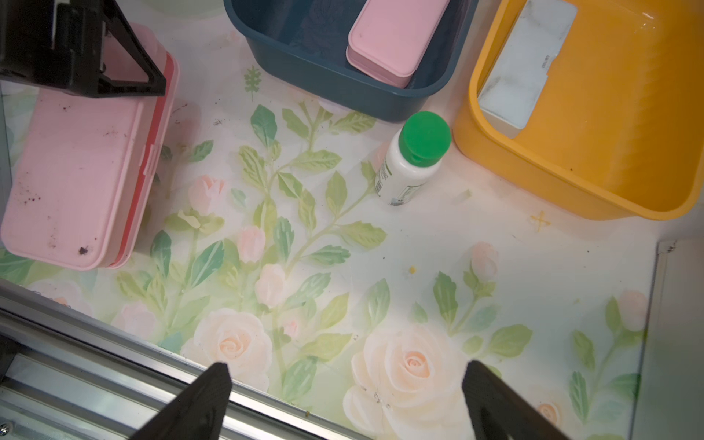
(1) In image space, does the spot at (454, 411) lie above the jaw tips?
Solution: no
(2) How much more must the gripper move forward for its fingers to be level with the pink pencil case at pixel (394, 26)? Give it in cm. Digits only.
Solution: 30.6
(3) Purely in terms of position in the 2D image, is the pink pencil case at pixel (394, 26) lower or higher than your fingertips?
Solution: higher
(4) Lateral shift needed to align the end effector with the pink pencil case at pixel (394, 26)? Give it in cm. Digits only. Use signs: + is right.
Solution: 5.6
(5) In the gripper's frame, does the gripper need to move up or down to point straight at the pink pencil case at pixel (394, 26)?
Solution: up
